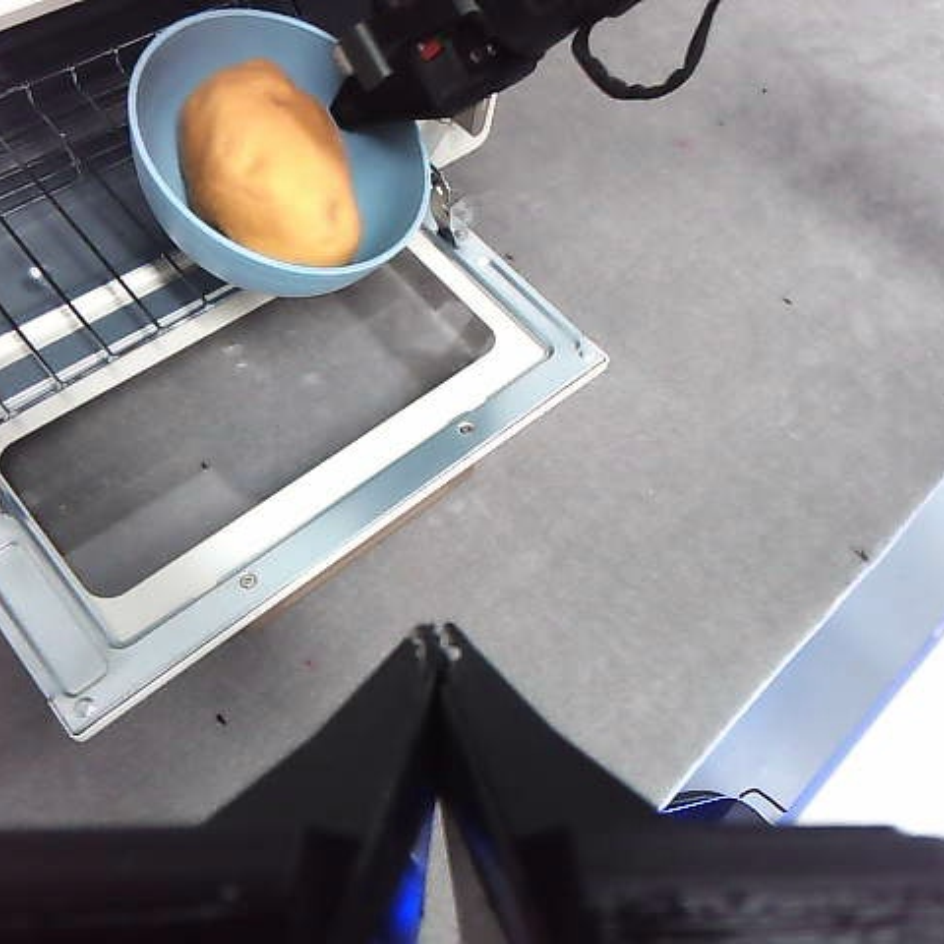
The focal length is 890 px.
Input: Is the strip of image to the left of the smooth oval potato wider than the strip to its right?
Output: no
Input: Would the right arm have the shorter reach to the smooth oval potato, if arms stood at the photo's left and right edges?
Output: no
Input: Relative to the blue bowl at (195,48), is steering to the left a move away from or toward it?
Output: toward
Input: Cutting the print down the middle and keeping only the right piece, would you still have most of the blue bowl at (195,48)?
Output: no
